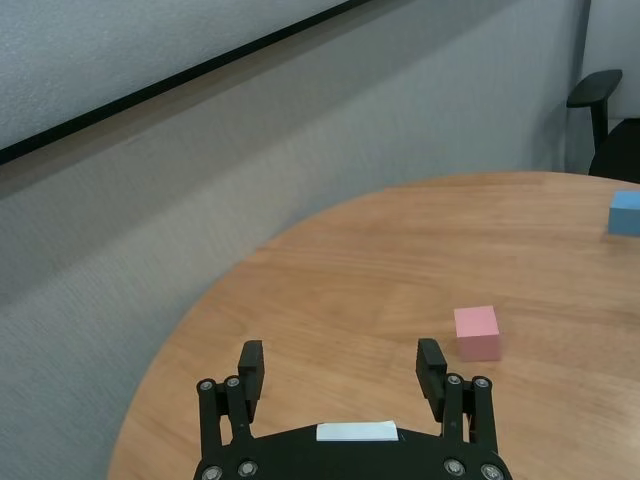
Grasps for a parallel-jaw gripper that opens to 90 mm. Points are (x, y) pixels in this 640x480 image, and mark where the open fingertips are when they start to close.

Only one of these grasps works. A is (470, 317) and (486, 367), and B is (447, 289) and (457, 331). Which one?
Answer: A

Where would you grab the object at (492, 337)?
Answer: [[445, 343], [513, 339]]

